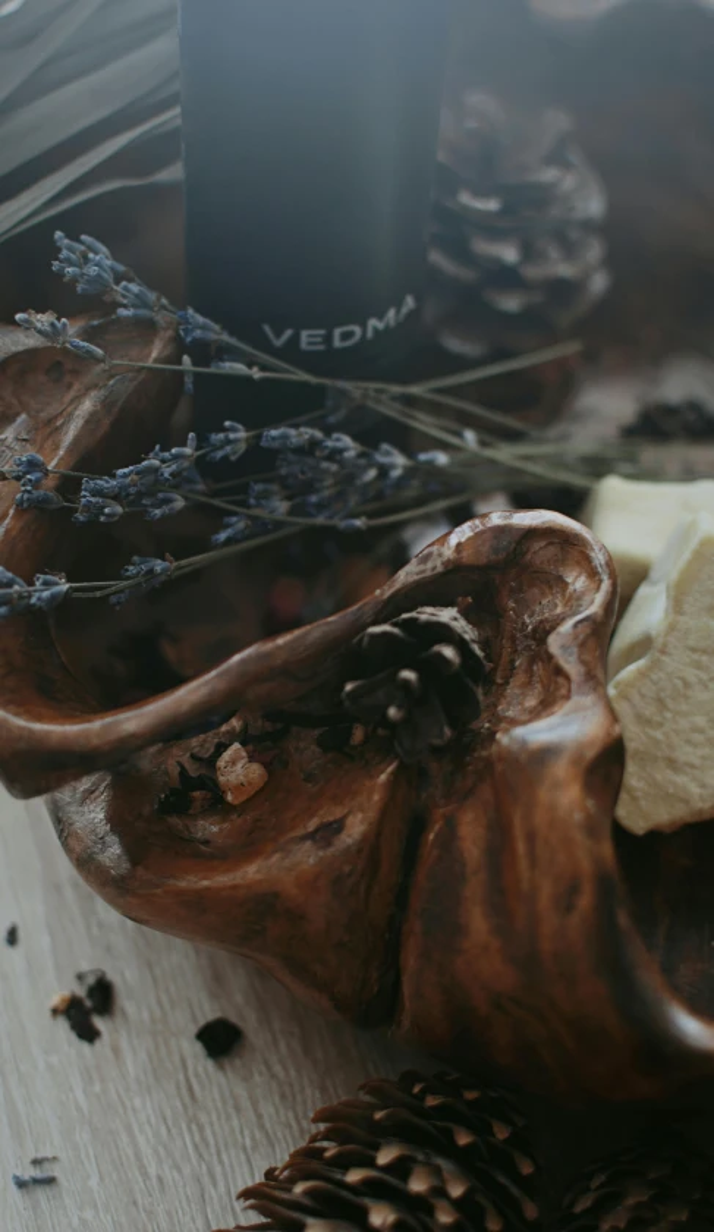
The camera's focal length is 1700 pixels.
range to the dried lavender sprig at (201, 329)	0.456 m
